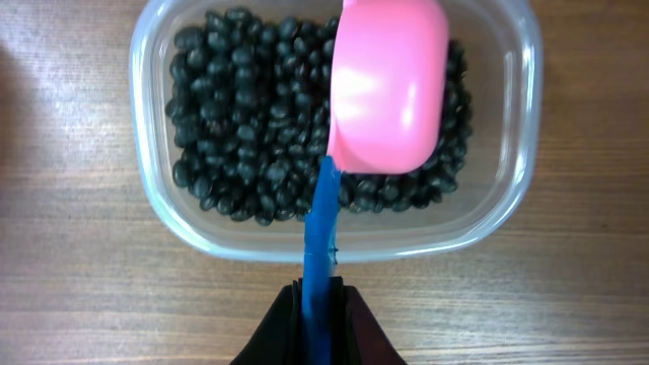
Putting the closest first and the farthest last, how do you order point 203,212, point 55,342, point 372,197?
point 203,212
point 372,197
point 55,342

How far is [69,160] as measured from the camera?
199mm

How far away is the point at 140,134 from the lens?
12.6 cm

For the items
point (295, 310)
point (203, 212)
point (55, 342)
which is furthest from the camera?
point (55, 342)

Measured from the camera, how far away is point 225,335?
222 millimetres

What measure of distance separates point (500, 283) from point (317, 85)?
7.27 inches

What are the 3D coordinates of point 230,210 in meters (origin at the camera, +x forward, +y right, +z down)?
(0.137, -0.038, 0.012)

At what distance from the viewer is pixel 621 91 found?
0.673ft

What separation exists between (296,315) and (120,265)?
186 millimetres

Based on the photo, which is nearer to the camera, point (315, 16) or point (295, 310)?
point (295, 310)

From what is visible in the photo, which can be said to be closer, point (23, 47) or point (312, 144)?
point (312, 144)

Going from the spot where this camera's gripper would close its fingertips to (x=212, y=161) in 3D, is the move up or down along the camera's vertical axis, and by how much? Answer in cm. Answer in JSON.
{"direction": "up", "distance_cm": 4.3}

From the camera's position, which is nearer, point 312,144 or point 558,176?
point 312,144

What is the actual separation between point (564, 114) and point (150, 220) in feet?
0.887

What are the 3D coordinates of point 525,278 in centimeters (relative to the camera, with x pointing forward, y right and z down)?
(22.4, 14.1, 6.6)

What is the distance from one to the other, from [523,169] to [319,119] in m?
0.088

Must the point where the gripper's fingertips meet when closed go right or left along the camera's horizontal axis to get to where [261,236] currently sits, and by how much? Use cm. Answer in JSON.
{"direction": "left", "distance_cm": 2.6}

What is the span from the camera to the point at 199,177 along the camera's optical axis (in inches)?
5.28

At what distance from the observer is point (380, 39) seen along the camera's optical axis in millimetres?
104

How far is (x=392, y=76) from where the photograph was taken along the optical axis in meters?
0.103

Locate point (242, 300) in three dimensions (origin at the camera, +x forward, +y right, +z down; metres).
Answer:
(0.218, -0.052, 0.079)

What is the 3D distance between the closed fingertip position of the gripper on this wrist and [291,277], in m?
0.127

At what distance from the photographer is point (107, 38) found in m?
0.189

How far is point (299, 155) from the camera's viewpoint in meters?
0.145

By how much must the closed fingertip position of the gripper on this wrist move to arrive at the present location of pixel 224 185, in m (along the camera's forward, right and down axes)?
(0.043, -0.040, -0.034)

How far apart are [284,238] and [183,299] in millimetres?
117

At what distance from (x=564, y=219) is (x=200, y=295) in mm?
248
